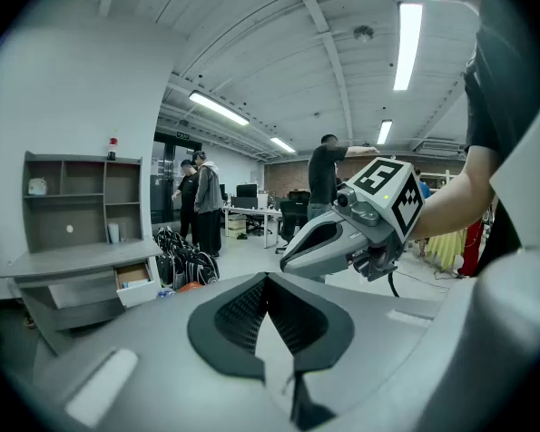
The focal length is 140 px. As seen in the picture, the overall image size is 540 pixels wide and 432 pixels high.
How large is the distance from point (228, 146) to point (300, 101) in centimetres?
286.8

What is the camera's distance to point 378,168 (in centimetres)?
14.4

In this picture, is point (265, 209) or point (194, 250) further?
point (265, 209)

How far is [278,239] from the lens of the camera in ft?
10.496

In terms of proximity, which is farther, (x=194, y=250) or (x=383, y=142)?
(x=383, y=142)

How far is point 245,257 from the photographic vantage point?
7.626 ft

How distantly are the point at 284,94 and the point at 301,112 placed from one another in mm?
684

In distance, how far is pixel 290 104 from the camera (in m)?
2.268

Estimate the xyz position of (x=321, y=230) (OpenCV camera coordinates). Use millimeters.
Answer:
(75, 22, 192)

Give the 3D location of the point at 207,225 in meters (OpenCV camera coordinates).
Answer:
(-0.972, 0.156, 2.011)

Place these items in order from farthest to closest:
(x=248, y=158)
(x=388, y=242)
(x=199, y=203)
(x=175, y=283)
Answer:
1. (x=248, y=158)
2. (x=199, y=203)
3. (x=175, y=283)
4. (x=388, y=242)

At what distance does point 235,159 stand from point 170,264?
441.6 cm

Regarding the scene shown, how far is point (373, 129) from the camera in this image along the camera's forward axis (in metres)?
2.694

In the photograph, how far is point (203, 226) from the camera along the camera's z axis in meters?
2.012

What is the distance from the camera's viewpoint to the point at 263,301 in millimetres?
99

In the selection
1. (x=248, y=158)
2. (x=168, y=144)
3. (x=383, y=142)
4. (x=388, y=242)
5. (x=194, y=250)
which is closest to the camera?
(x=388, y=242)

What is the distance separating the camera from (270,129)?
133.15 inches

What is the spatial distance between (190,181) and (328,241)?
101.90 inches

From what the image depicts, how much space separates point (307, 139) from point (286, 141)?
69.6cm

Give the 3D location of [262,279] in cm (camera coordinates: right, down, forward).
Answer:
(-0.5, 5.0, 10.1)

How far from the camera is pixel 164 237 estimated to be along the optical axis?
2.018 meters

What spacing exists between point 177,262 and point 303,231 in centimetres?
163.2

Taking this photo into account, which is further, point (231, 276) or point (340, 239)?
point (231, 276)
